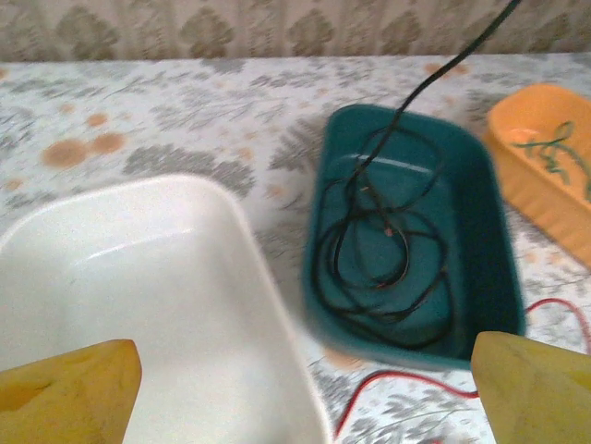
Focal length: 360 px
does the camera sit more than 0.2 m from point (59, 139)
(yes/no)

yes

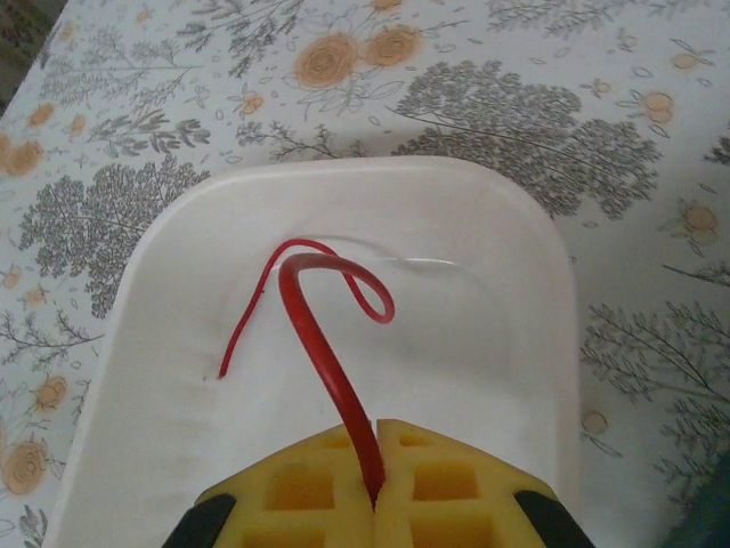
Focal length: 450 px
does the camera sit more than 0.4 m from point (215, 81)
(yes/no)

no

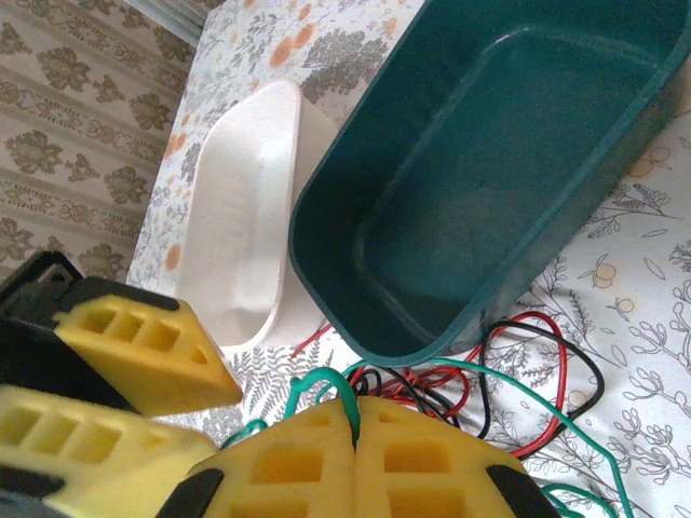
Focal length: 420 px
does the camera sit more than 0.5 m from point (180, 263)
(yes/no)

no

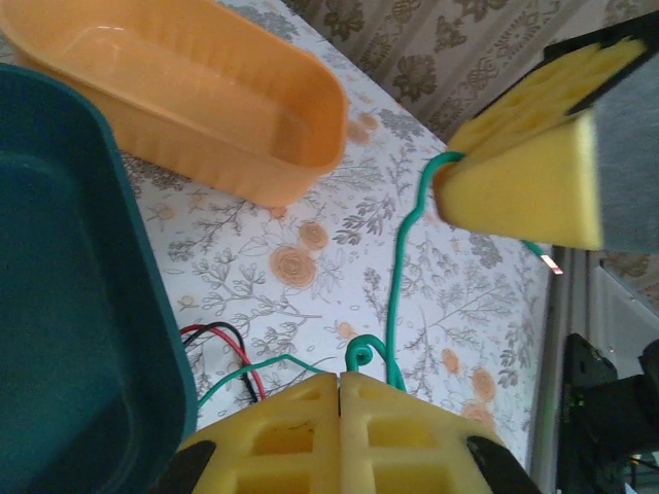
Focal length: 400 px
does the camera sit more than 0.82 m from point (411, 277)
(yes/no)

no

